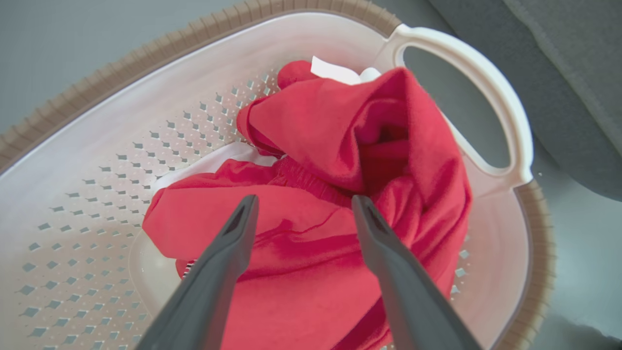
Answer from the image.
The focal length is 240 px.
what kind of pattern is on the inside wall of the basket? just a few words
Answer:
rows of small diamond-shaped holes
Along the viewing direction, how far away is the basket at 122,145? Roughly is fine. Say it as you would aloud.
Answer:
Eighteen centimetres
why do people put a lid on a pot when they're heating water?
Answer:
a lid traps the heat so the water boils faster.
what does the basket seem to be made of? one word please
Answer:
plastic
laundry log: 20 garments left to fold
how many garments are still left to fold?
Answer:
there are 20 garments left to fold.
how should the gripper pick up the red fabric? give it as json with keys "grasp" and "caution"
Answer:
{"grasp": "pinch a raised fold and lift slowly", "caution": "avoid catching the basket's rim or handle"}
